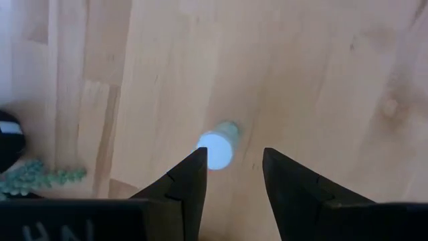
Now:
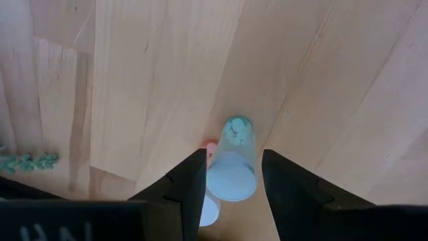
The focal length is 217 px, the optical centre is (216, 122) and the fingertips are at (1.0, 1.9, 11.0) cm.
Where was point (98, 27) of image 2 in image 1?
[126, 68]
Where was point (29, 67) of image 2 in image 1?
[75, 98]
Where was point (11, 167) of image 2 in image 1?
[48, 181]
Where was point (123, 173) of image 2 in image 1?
[136, 183]
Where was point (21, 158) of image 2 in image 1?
[58, 173]
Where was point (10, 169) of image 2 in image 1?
[47, 184]
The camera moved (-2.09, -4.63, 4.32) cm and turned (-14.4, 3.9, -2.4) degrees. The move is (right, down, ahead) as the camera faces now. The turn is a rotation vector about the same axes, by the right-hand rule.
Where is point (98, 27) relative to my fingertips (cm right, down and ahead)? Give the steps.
Match in image 1: (126, 68)
Lens distortion: small
With the camera's turn undone = (126, 68) rotated by (14.4, -3.9, 2.4) degrees = (101, -3)
Disparity in y = -3 - 27 = -30 px
Pixels from centre = -3 - 122 = -125 px
Depth = (focal length · move down - pixels from centre · move ahead) / disparity = (217 · (-4.63) - (-125) · 4.32) / (-30) = (-1004.71 - (-540)) / (-30) = -464.71 / (-30) = 15.5 cm
Right of the camera = (x - centre x) · depth / focal length = (98 - 216) · 15.5 / 217 = -8.4 cm
Down from the camera = (y - centre y) · depth / focal length = (27 - 122) · 15.5 / 217 = -6.8 cm
From the fingertips = (right, down, depth) - fingertips = (-8.4, -6.8, 15.5) - (1.0, 1.9, 11.0) = (-9.4, -8.7, 4.5) cm
Between the fingers? no
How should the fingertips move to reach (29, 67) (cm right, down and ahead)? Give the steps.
Match in image 1: (75, 98)
Lens distortion: small
With the camera's turn undone = (75, 98) rotated by (14.4, -3.9, 2.4) degrees = (45, 30)
Disparity in y = 30 - 67 = -37 px
Pixels from centre = 30 - 122 = -92 px
Depth = (focal length · move down - pixels from centre · move ahead) / disparity = (217 · (-4.63) - (-92) · 4.32) / (-37) = (-1004.71 - (-397.44)) / (-37) = -607.27 / (-37) = 16.4 cm
Right of the camera ≈ -14.3 cm
Down from the camera ≈ -4.2 cm
From the fingertips = (right, down, depth) - fingertips = (-14.3, -4.2, 16.4) - (1.0, 1.9, 11.0) = (-15.3, -6.1, 5.4) cm
Between the fingers? no
